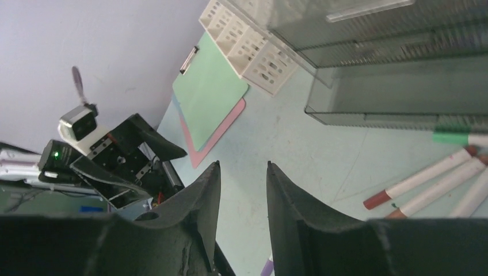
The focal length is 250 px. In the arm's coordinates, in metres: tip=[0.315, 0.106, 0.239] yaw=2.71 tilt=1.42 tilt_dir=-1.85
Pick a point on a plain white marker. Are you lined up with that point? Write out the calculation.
Plain white marker: pixel (475, 196)
Going straight down, the gripper lands at: (376, 212)
Offset right in the picture ≈ 0.093 m
Offset up in the picture ≈ 0.002 m
Picture right, in the arm's axes = (cos(yaw), sin(yaw)) = (cos(2.71), sin(2.71)) = (-0.908, 0.418)
Picture up, in the arm's axes = (-sin(yaw), cos(yaw)) = (-0.418, -0.908)
Move = offset right * picture right + offset up * picture up = 0.093 * (-0.908, 0.418) + 0.002 * (-0.418, -0.908) = (-0.085, 0.037) m
New position = tip + move = (0.315, 0.106) + (-0.085, 0.037) = (0.230, 0.143) m
Length of the move = sqrt((-0.085)^2 + 0.037^2) = 0.093 m
Lined up (within 0.02 m)? 0.093 >= 0.02, so no
